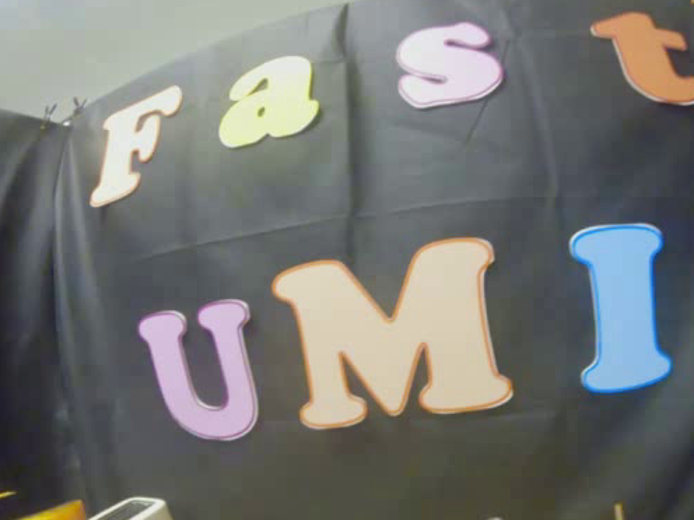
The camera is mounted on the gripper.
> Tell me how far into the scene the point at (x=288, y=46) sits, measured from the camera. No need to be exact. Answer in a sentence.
The depth of the point at (x=288, y=46) is 897 millimetres.
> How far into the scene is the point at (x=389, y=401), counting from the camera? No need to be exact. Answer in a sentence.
The range from the camera to the point at (x=389, y=401) is 708 millimetres.
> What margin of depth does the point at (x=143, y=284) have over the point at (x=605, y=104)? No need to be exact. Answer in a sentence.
The additional distance from the camera to the point at (x=143, y=284), beyond the point at (x=605, y=104), is 202 millimetres.
